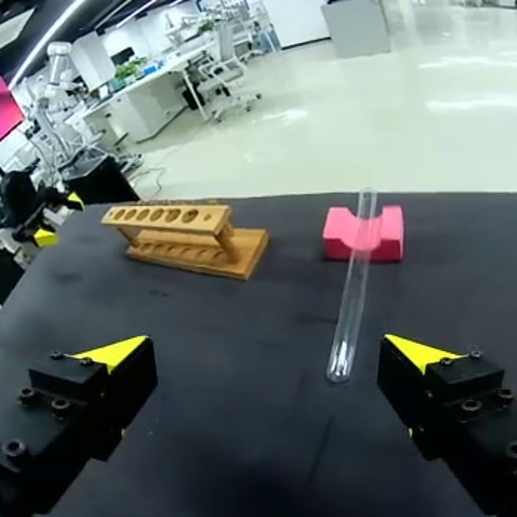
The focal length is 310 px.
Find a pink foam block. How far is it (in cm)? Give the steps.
Position in the image: (385, 240)
Edge pixels: (323, 234), (402, 234)
Size in the image = 402 - 323 = 79 px
Real size ≈ 7.9 cm
Depth = focal length × real size / size in the image = 310 × 7.9 / 79 = 31.0 cm
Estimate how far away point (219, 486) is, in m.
0.196
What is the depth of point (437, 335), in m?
0.235
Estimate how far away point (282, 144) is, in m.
2.277
